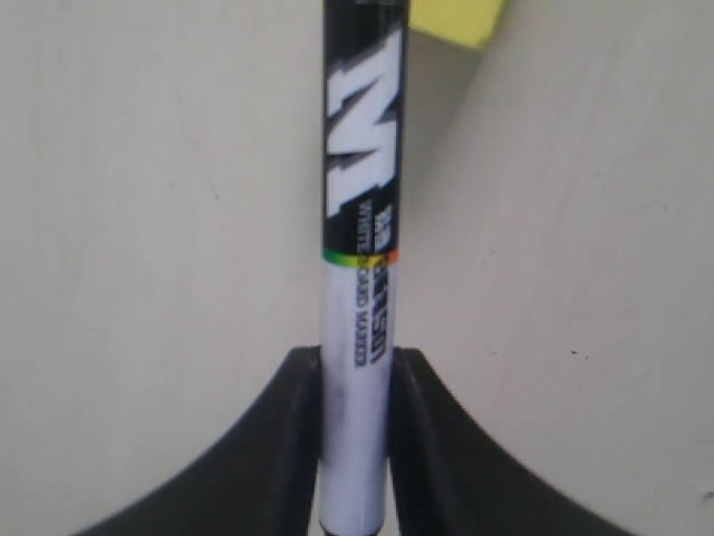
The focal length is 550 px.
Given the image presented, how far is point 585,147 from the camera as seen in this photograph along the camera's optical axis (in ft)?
0.719

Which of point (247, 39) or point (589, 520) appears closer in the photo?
point (589, 520)

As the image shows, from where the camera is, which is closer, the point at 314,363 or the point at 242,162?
the point at 314,363

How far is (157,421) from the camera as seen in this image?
342mm

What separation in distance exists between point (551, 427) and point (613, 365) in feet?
0.145

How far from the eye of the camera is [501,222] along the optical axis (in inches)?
9.40

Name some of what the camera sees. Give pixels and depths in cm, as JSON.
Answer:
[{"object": "yellow cube", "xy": [457, 20], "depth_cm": 17.4}]

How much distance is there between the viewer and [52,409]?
0.365 m

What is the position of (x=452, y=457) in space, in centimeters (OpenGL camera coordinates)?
(1.4, -3.0, -7.7)

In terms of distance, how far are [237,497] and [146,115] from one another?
23.8 cm

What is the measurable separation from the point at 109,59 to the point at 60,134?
2.06 inches

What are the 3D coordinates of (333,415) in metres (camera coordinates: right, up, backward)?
(-0.004, -0.033, -0.105)

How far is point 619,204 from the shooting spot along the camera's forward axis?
0.223 meters

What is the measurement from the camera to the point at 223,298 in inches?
11.62

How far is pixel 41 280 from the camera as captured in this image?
1.068 feet

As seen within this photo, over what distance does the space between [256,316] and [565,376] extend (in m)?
0.157

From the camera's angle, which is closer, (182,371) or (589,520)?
(589,520)

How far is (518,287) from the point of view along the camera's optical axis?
0.811ft
